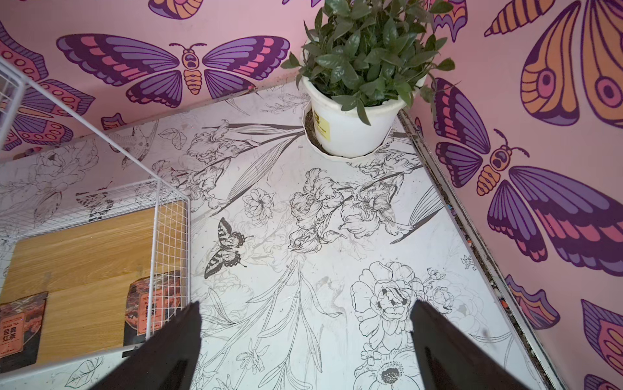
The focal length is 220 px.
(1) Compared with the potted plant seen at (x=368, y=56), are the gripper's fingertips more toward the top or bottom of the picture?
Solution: The gripper's fingertips are nearer the bottom of the picture than the potted plant seen at (x=368, y=56).
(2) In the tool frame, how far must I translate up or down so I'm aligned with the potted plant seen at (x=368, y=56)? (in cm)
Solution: You'd move 10.3cm up.
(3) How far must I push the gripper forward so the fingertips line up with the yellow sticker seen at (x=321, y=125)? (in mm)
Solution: Approximately 287mm.
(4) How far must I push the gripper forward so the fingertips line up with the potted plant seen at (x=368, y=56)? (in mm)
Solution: Approximately 189mm.
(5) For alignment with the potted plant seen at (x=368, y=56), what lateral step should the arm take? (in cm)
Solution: Around 6.0cm right.
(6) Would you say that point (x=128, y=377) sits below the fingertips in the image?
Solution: Yes.
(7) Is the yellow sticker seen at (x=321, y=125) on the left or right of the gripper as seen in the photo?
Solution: The yellow sticker seen at (x=321, y=125)? right.
